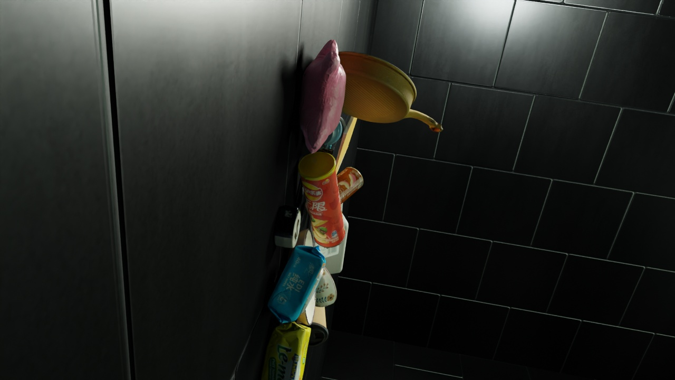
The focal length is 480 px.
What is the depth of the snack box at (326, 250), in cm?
124.6
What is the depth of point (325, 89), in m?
0.776
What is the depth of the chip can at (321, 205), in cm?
96.8
